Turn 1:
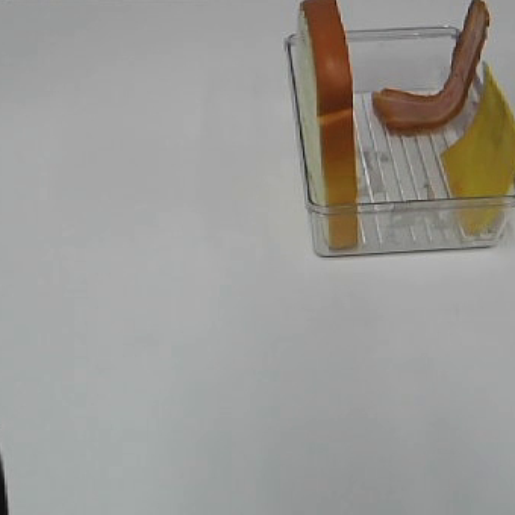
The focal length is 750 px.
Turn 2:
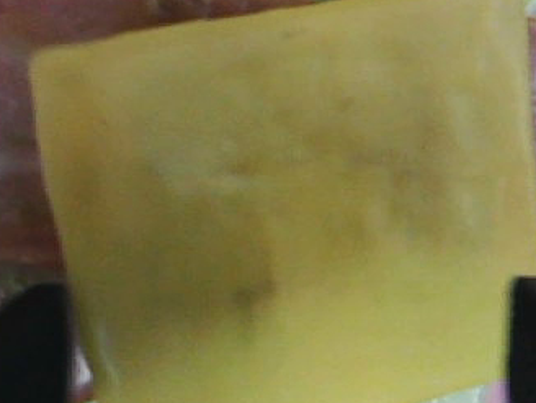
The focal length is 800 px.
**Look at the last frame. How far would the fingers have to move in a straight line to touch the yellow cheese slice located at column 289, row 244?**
0.6 in

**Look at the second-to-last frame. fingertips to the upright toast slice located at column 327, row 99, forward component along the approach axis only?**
12.6 in

